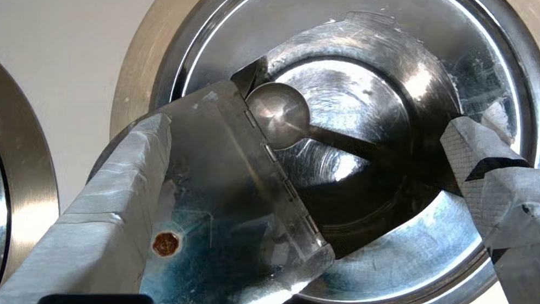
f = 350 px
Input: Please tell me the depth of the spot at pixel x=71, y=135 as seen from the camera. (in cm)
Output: It's roughly 25.5 cm from the lens.
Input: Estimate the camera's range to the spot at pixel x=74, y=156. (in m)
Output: Maybe 0.255 m.
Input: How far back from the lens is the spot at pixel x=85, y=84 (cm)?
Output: 25.4 cm.
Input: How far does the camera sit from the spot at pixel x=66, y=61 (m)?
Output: That's 0.256 m.
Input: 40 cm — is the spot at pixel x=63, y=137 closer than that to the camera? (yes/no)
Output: Yes
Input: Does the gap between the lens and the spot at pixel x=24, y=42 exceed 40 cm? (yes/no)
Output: No
